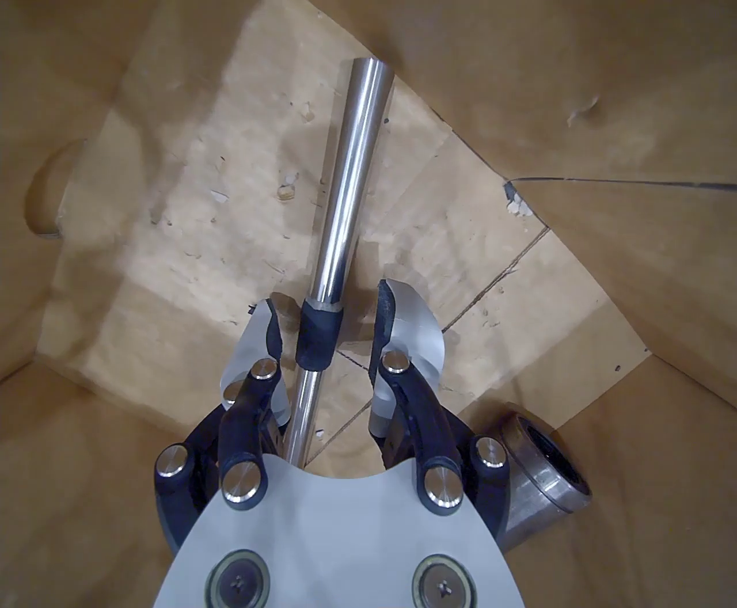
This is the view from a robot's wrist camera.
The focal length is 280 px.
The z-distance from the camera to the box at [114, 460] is 13.7 cm.
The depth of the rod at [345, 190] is 10.7 cm.
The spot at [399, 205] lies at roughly 11.8 cm from the camera.
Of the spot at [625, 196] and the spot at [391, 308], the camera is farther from the spot at [391, 308].
